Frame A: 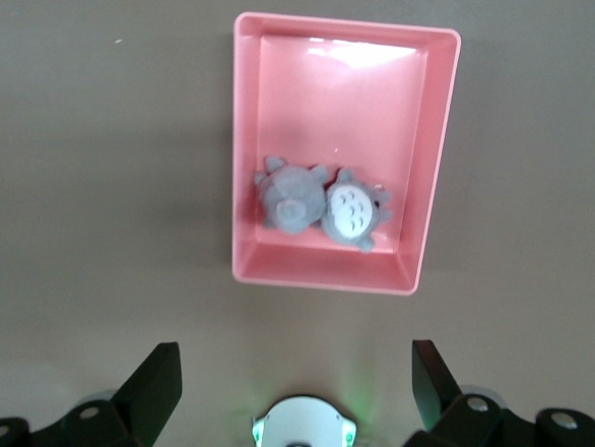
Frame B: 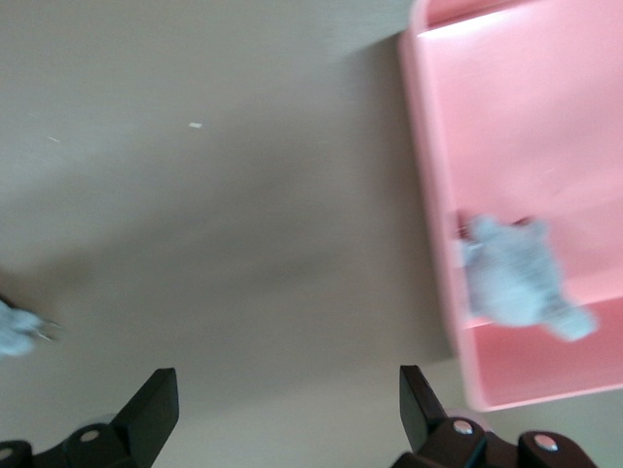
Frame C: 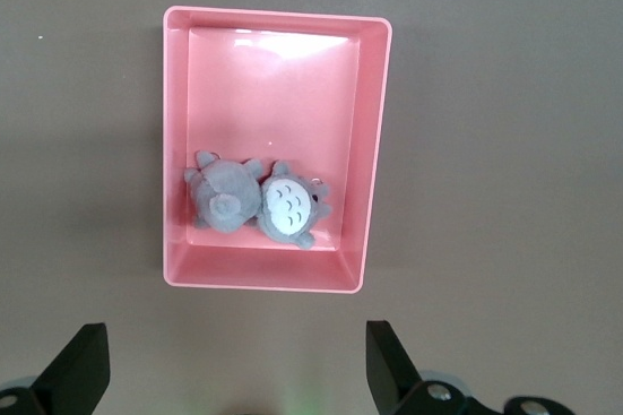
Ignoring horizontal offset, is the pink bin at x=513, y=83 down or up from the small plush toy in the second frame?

up

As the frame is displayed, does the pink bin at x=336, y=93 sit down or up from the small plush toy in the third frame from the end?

up

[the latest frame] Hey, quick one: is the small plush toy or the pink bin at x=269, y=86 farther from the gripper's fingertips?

pink bin

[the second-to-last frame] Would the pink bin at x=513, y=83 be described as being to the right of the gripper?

yes

